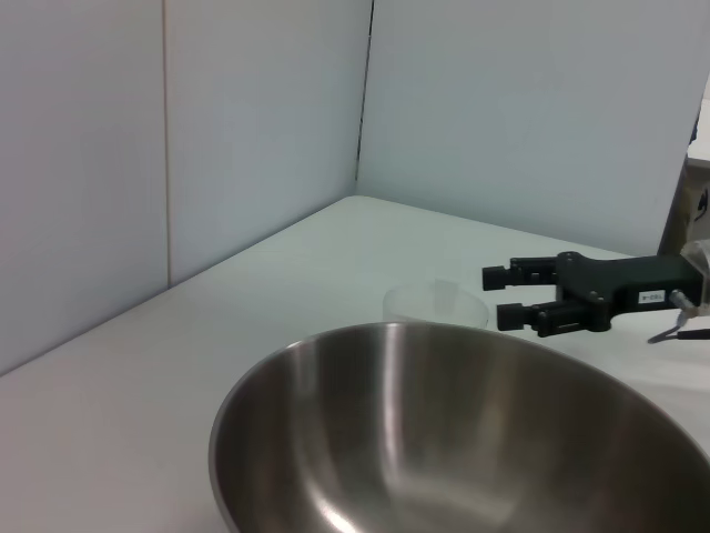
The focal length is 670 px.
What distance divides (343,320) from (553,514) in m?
0.26

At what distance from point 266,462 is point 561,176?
59.9 centimetres

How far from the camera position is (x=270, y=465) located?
13.53 inches

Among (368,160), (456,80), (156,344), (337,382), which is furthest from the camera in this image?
(368,160)

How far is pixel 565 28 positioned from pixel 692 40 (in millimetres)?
131

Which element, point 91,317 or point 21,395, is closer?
point 21,395

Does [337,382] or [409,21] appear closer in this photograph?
[337,382]

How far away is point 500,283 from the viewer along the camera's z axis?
53.7 centimetres

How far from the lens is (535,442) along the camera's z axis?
380 mm

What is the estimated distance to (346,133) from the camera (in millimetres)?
876

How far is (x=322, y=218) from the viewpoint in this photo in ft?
2.71

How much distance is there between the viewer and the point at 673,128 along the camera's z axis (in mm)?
747

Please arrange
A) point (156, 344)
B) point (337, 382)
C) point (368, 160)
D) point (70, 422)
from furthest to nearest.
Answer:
1. point (368, 160)
2. point (156, 344)
3. point (70, 422)
4. point (337, 382)

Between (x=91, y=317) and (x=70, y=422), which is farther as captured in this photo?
(x=91, y=317)

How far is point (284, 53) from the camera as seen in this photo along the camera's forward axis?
27.09 inches

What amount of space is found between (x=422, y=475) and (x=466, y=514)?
1.27 inches

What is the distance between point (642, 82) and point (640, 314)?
0.884 feet

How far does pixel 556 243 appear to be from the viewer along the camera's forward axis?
0.81 m

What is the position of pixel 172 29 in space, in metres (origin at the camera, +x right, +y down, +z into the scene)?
(-0.137, -0.188, 0.533)

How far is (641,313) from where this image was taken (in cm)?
64.9

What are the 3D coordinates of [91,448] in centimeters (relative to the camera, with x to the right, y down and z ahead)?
(-15.4, 10.8, 41.0)

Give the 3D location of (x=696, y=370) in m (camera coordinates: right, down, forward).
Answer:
(0.284, 0.082, 0.557)

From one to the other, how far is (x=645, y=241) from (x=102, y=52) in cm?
62.4
